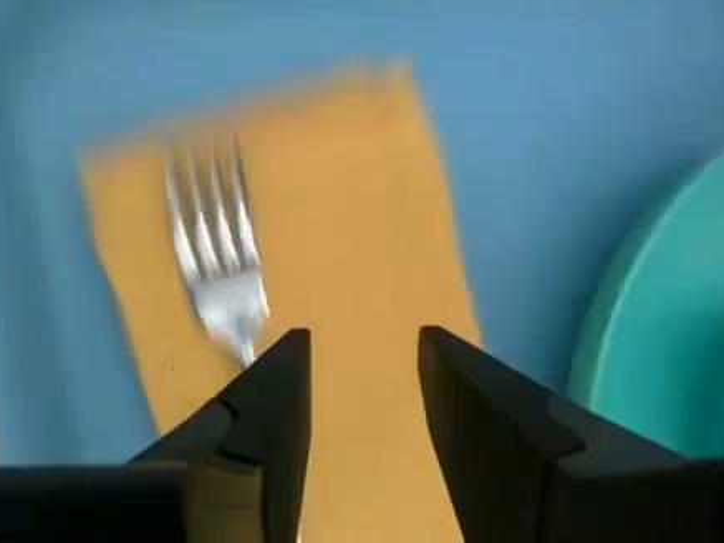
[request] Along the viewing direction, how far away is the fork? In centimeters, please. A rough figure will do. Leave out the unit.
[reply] 18
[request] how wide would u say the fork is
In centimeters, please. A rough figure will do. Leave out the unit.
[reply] 3
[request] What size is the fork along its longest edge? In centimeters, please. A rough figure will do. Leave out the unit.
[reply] 7
